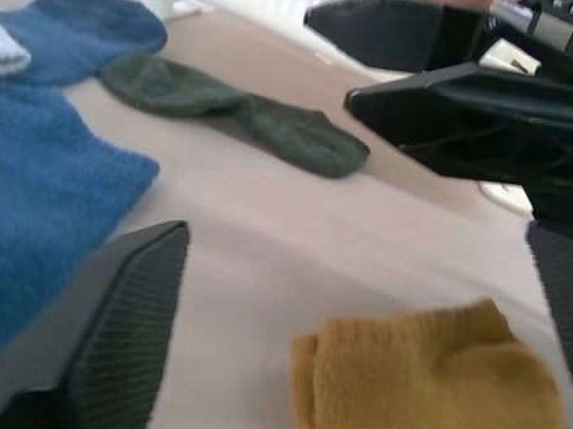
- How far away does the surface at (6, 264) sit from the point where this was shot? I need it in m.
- 0.143 meters
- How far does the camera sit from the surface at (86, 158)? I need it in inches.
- 8.4 inches
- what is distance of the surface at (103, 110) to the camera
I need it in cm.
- 27.3 centimeters
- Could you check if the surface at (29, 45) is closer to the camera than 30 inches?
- Yes
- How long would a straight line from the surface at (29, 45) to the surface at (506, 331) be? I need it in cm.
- 28.7 centimeters
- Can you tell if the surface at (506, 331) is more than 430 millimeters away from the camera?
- No
